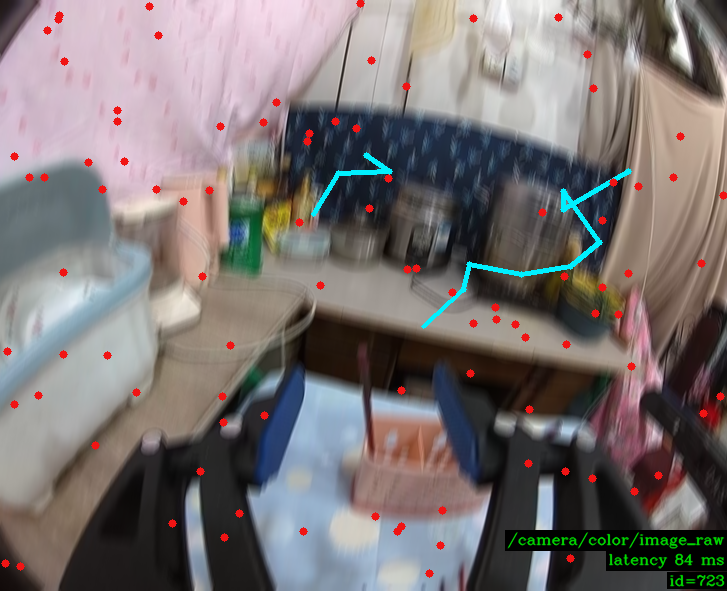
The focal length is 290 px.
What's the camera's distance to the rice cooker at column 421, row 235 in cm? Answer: 86
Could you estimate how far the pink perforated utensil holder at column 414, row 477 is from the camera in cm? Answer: 25
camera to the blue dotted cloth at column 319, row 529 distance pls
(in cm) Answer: 27
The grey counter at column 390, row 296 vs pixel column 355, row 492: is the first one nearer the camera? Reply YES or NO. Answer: NO
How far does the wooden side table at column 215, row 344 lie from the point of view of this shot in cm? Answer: 45
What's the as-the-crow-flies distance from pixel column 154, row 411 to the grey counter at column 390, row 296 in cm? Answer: 60
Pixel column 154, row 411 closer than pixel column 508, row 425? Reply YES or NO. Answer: NO
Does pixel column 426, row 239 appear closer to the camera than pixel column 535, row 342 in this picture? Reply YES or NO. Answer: NO
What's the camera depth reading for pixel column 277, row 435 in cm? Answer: 8
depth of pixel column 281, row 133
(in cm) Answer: 106
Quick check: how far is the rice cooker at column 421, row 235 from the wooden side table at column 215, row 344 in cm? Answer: 65
